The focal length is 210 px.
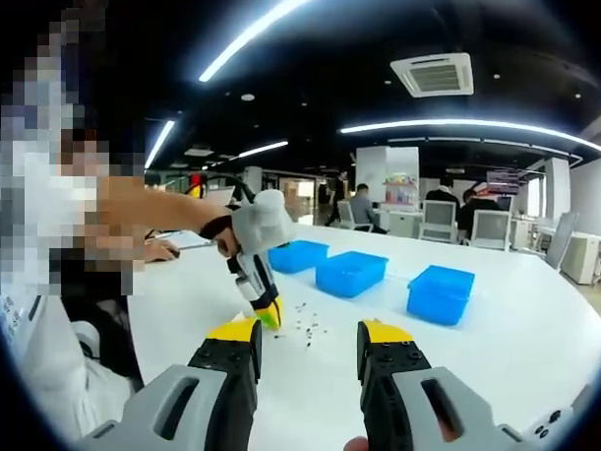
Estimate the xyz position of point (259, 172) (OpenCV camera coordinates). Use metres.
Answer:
(-1.006, -1.273, 4.864)

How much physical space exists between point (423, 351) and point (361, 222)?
3006 millimetres

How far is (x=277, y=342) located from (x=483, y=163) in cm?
602.2

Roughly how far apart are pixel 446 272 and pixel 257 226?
0.447 m

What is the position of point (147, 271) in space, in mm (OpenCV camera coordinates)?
(-463, 137, 489)

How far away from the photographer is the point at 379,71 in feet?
6.404

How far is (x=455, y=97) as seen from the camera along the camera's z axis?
1.958m

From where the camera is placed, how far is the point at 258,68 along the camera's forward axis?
2.144 metres

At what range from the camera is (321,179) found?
15.303ft

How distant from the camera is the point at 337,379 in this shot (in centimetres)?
19.7

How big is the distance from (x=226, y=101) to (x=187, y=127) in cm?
144.6

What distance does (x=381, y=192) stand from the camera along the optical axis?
4284 mm

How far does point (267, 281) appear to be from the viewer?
310 millimetres

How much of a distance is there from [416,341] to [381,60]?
2.700 m

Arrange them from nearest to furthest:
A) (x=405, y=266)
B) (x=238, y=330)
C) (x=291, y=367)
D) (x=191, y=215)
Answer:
1. (x=238, y=330)
2. (x=291, y=367)
3. (x=191, y=215)
4. (x=405, y=266)

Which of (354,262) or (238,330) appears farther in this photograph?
(354,262)

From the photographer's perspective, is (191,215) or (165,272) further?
(165,272)

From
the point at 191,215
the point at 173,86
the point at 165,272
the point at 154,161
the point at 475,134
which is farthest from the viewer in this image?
the point at 154,161

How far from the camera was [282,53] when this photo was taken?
1.838 metres

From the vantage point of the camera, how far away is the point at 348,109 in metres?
3.221

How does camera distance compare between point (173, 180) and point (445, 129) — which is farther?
point (173, 180)

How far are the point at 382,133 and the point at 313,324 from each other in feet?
16.093

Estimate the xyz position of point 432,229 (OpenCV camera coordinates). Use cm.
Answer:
(170.9, 6.0, 231.3)
